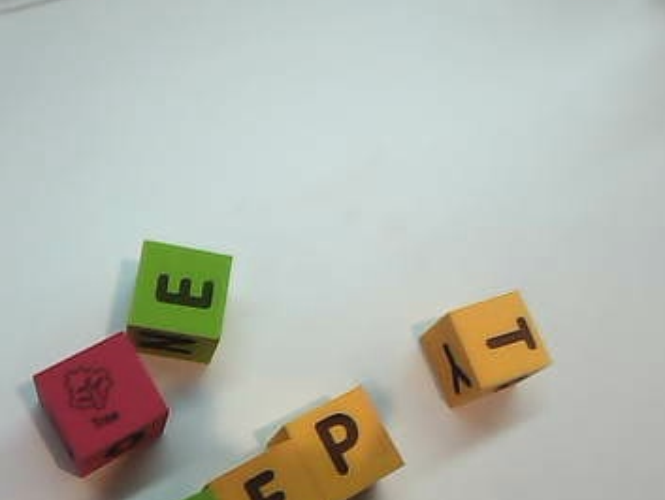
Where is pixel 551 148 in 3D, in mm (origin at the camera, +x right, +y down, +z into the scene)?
(163, -76, 639)

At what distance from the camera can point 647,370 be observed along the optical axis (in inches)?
23.04

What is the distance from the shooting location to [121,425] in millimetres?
435

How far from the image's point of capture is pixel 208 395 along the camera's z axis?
50.3cm

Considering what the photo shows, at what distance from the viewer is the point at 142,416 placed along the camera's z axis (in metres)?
0.44

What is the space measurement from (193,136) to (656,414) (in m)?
0.36

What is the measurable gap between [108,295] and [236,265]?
81mm

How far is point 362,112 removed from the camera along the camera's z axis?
60.9cm

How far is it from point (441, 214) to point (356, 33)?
0.15 meters

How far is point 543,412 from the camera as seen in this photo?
0.55m

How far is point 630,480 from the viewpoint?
21.64 inches

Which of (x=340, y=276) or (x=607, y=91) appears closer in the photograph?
(x=340, y=276)

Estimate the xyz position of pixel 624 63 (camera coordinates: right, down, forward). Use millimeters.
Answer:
(234, -149, 691)

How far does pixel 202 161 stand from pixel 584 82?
1.021 ft

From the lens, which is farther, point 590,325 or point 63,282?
point 590,325

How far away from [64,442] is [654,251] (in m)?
0.43

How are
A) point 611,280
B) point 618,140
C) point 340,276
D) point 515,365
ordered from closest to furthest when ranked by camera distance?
point 515,365 → point 340,276 → point 611,280 → point 618,140

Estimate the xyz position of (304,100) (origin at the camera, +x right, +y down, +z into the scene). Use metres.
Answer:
(-0.020, -0.104, 0.600)

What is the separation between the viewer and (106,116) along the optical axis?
55.7 centimetres

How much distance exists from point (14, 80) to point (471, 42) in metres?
0.33

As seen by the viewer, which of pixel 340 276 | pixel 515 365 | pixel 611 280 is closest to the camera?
pixel 515 365

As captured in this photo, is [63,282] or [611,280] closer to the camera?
[63,282]

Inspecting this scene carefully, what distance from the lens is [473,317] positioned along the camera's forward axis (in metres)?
0.51
